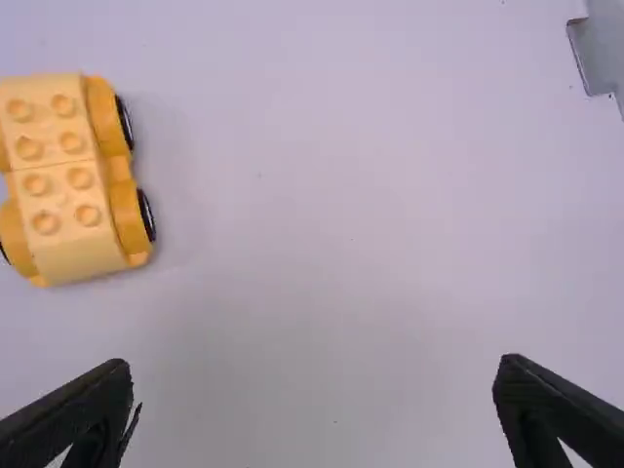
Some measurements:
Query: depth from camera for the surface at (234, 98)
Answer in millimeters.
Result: about 223 mm
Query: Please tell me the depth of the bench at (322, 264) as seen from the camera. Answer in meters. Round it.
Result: about 0.23 m
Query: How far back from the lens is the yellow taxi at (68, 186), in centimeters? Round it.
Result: about 16 cm
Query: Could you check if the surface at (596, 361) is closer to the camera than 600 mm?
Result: yes
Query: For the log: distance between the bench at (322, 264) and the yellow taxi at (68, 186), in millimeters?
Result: about 133 mm
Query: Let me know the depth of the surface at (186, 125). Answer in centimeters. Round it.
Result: about 21 cm
